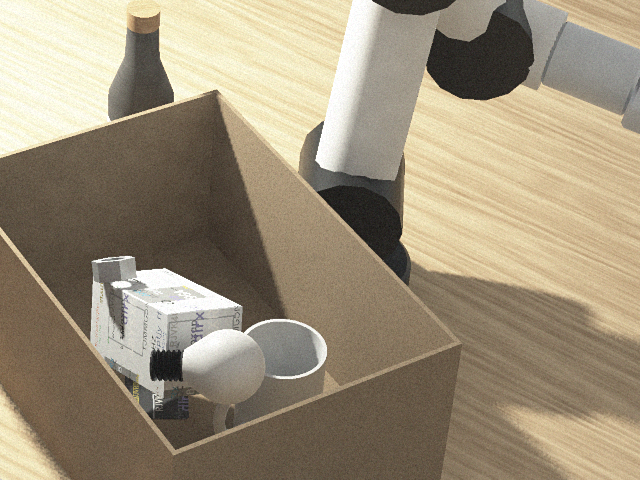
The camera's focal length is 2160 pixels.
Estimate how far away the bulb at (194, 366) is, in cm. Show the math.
Physical size ~ 9.0 cm
Endpoints: (150, 366), (264, 366)
Apparent size = 264 - 150 = 114 px
Depth = focal length * physical size / apparent size = 2160 * 9.0 / 114 = 170.5 cm
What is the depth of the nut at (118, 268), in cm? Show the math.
Physical size ~ 3.4 cm
Endpoints: (93, 271), (135, 267)
Apparent size = sqrt((135 - 93)**2 + (271 - 267)**2) = 42 px
Depth = focal length * physical size / apparent size = 2160 * 3.4 / 42 = 174.9 cm
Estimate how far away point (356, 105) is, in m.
1.824
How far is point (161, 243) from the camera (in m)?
2.000
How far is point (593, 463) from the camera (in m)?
1.840
